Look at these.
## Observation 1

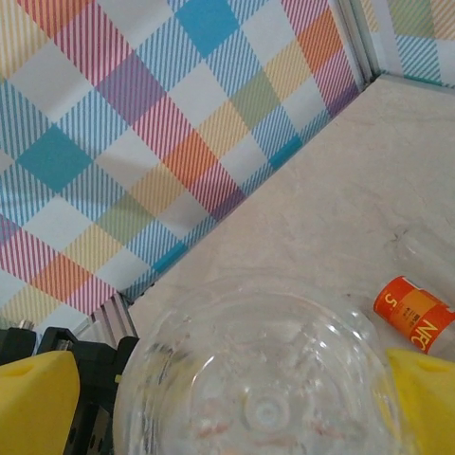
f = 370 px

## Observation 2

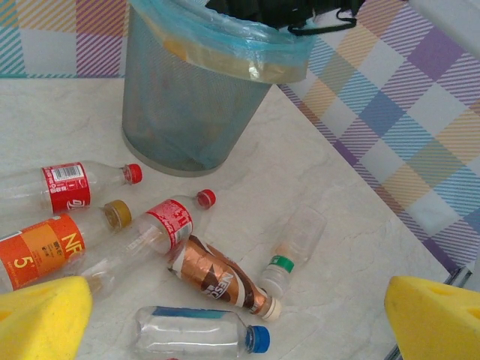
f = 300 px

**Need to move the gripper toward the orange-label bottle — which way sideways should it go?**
left

